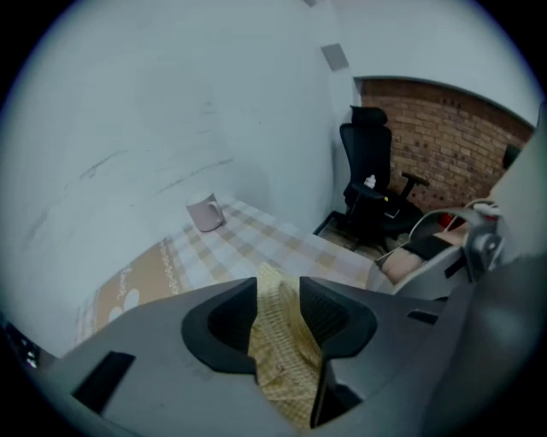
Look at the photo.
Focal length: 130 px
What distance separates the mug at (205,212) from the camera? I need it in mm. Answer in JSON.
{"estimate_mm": 303}
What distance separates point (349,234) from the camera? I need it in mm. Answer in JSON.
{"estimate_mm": 1240}
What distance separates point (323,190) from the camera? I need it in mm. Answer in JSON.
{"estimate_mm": 1072}
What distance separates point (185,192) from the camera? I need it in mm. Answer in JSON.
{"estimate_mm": 352}
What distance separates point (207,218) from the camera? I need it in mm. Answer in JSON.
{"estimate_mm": 311}
